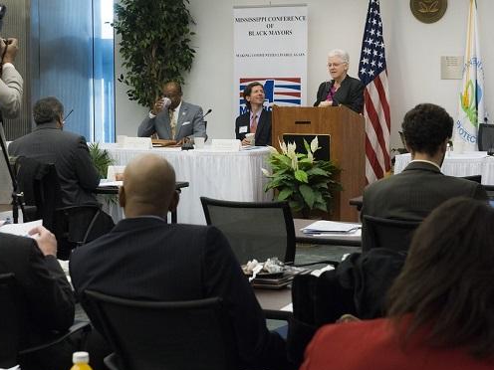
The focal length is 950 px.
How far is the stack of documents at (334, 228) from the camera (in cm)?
449.6
